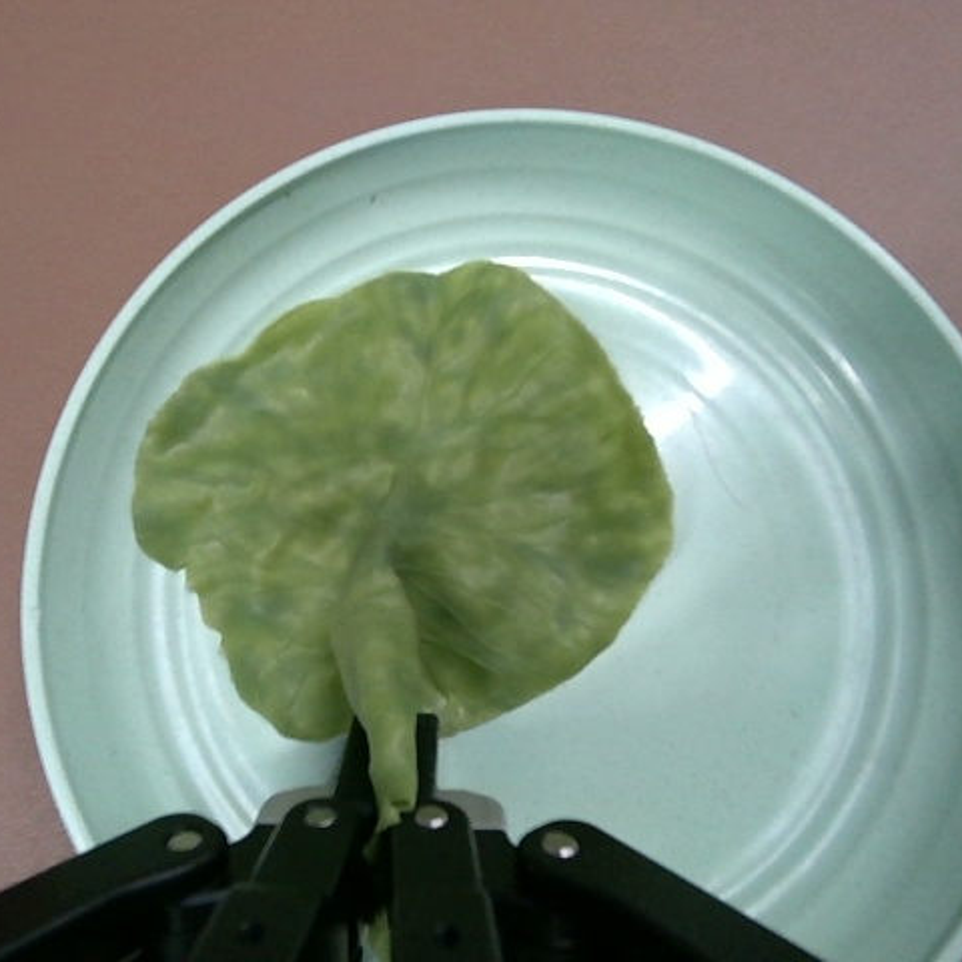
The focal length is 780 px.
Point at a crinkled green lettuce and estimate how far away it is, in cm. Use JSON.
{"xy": [407, 500], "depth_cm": 16.0}
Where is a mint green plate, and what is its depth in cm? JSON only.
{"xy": [818, 720], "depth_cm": 15.7}
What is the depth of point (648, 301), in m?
0.180
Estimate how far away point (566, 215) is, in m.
0.178
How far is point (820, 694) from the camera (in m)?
0.159
